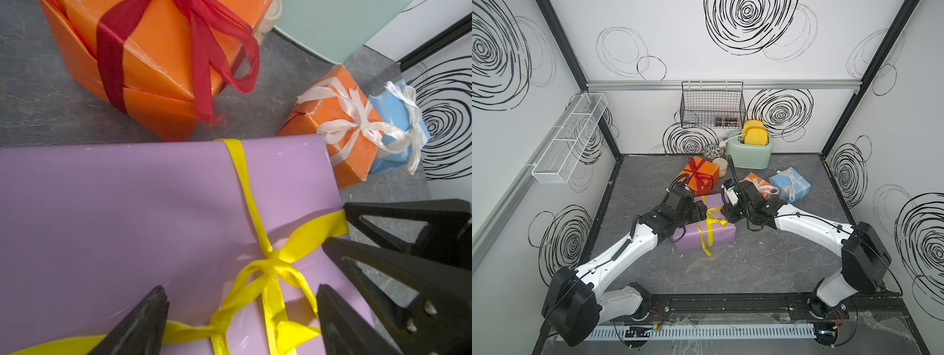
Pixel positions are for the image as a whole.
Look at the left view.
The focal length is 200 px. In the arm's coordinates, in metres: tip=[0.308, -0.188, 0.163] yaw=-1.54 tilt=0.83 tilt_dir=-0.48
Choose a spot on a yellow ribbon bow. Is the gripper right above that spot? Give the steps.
Yellow ribbon bow: at (268, 267)
Going straight down, the gripper lands at: (222, 281)
Error right in the picture ≈ 0.026 m
Error up in the picture ≈ 0.007 m
Picture right, in the arm's axes = (cos(yaw), sin(yaw)) = (cos(-1.54), sin(-1.54)) = (0.031, -1.000)
Picture up, in the arm's axes = (-sin(yaw), cos(yaw)) = (1.000, 0.031)
Move = error right × picture right + error up × picture up = 0.026 × (0.031, -1.000) + 0.007 × (1.000, 0.031) = (0.008, -0.026) m
New position = tip + move = (0.308, -0.188) + (0.008, -0.026) = (0.316, -0.214) m
Distance to move = √(0.008² + (-0.026)²) = 0.027 m
Lined up (within 0.02 m)? 0.027 ≥ 0.02, so no
